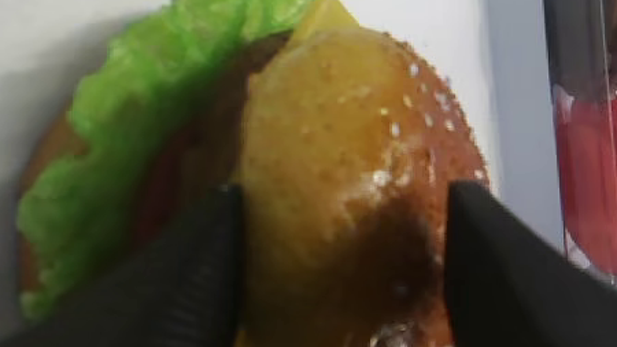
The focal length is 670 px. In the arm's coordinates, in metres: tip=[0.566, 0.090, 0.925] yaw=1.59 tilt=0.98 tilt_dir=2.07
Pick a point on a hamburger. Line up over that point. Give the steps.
Hamburger: at (257, 85)
Going straight down, the gripper lands at: (345, 256)
Error right in the image ≈ -0.011 m
Error up in the image ≈ 0.031 m
Image right, in the arm's axes = (cos(yaw), sin(yaw)) = (cos(1.59), sin(1.59)) = (-0.019, 1.000)
Image up, in the arm's axes = (-sin(yaw), cos(yaw)) = (-1.000, -0.019)
Move = error right * image right + error up * image up = -0.011 * (-0.019, 1.000) + 0.031 * (-1.000, -0.019) = (-0.031, -0.012) m
Target = tip + move = (0.566, 0.090) + (-0.031, -0.012) = (0.535, 0.078) m
Length of the move = sqrt((-0.031)^2 + (-0.012)^2) = 0.033 m
Lined up already (within 0.02 m)? 0.033 >= 0.02, so no
